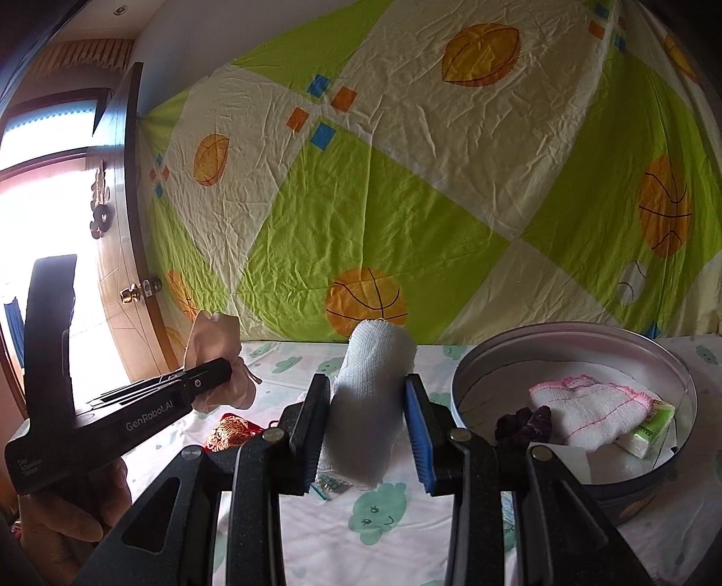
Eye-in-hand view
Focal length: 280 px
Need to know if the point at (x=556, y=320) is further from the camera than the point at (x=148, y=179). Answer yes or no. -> No.
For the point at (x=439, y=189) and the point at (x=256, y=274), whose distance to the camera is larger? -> point at (x=256, y=274)
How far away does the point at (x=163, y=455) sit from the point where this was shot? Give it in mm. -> 267
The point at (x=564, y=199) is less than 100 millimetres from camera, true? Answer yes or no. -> No.
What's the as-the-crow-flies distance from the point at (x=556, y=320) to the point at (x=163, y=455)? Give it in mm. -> 620
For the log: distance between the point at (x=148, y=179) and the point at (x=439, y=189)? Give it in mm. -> 853
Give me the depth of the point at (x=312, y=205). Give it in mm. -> 428
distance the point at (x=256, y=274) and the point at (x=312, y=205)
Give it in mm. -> 195
